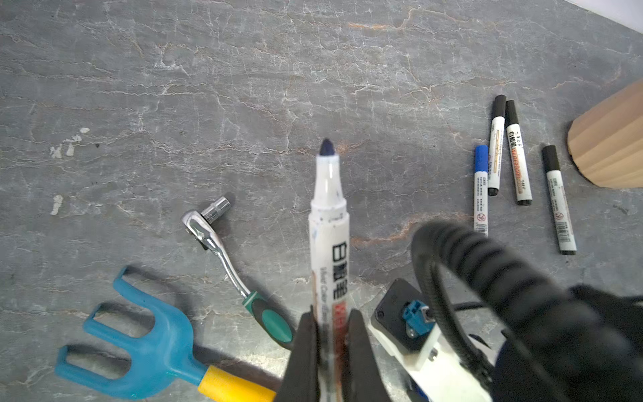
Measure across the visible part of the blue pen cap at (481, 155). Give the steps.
Physical size ≈ 3.2 cm
Edges: (481, 145), (481, 171)
Size in the image = 171 − 145 = 26 px
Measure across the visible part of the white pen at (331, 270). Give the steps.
Physical size ≈ 1.2 cm
Edges: (312, 270), (348, 270)
Size in the image = 348 − 312 = 36 px
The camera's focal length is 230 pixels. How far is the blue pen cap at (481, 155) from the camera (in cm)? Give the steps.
Depth = focal length × physical size ÷ size in the image = 230 × 3.2 ÷ 26 = 28.3 cm
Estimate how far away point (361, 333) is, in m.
0.072
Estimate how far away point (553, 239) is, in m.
0.292
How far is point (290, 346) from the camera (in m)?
0.194
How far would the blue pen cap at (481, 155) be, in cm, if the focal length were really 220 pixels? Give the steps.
Depth = focal length × physical size ÷ size in the image = 220 × 3.2 ÷ 26 = 27.1 cm
